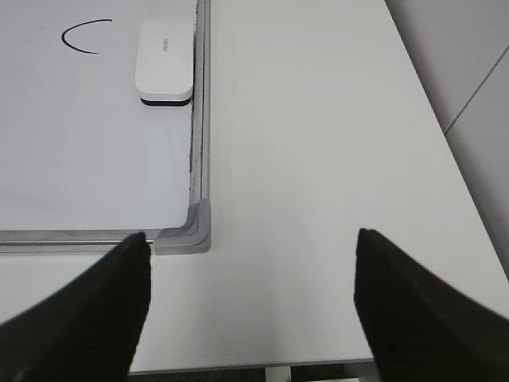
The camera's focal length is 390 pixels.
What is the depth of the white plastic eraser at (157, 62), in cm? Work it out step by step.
Actual size ≈ 6.3 cm
Edge pixels: (137, 62), (193, 62)
Size in pixels = 193 − 137 = 56 px
Distance = focal length × actual size ÷ size in pixels = 390 × 6.3 ÷ 56 = 43.9 cm
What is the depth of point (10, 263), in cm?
31.1
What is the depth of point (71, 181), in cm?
35.8
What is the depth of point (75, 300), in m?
0.081
